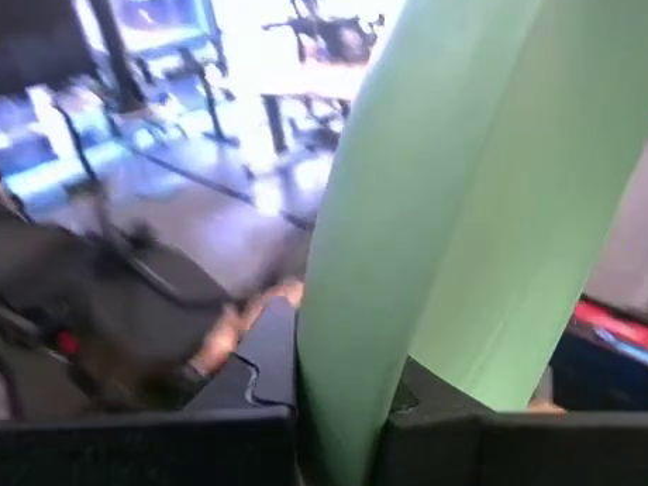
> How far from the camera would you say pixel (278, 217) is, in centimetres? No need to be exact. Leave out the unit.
297
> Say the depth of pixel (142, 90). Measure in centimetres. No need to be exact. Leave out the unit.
332
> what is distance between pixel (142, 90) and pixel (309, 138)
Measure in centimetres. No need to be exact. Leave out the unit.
146
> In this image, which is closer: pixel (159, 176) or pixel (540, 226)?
pixel (540, 226)
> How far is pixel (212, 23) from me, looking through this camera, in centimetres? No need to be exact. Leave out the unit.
337
